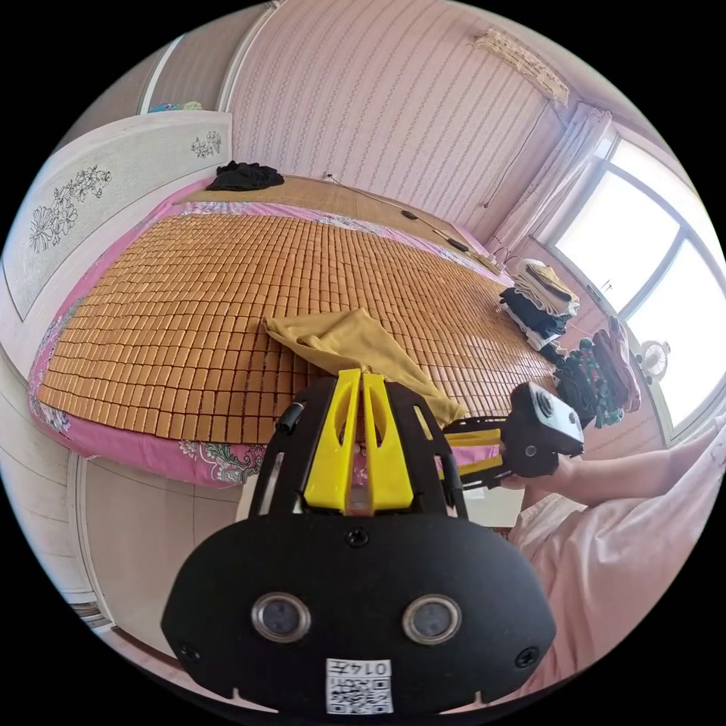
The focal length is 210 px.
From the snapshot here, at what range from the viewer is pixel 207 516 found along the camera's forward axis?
493mm

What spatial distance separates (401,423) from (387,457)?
18 mm

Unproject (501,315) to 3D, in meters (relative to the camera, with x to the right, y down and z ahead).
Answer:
(0.578, -0.230, 0.791)

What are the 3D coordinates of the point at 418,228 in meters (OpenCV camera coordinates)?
(0.313, -0.858, 1.113)

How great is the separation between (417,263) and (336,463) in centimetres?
84.7

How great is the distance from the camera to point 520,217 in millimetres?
1302

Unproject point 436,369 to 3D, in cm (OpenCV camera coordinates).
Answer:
(15.4, 0.0, 45.7)

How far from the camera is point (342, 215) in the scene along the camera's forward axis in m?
0.85

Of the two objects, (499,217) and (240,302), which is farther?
(499,217)

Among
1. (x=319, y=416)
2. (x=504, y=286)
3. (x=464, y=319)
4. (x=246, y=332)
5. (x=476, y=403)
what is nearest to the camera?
(x=319, y=416)

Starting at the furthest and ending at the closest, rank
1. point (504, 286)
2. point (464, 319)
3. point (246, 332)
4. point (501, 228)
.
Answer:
point (501, 228) > point (504, 286) > point (464, 319) > point (246, 332)

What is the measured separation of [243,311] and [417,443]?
0.41m

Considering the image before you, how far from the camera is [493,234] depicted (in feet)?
5.62

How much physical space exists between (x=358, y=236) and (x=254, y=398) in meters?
0.73

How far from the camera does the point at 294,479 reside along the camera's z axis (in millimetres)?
63

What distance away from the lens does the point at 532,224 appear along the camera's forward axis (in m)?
1.27

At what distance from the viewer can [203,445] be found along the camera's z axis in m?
0.23

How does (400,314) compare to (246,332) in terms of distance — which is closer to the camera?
(246,332)

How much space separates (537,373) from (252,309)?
2.994ft

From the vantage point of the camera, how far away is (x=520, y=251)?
62.43 inches

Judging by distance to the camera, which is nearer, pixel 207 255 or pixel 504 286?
pixel 207 255

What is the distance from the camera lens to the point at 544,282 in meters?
0.66

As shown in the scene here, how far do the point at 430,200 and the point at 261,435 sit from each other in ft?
6.94
